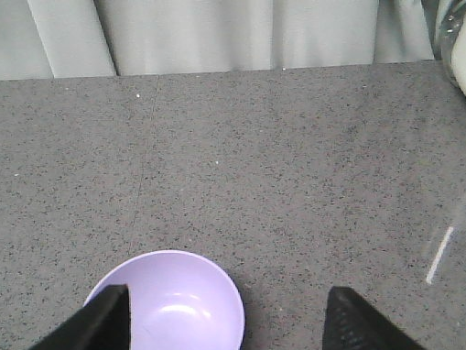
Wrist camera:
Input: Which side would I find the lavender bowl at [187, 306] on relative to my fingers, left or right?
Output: Going by the photo, left.
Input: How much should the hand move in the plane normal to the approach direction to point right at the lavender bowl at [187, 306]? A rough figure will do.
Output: Go 4 centimetres left and 17 centimetres down.
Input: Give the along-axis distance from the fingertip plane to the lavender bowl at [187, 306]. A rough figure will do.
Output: Approx. 25 centimetres.
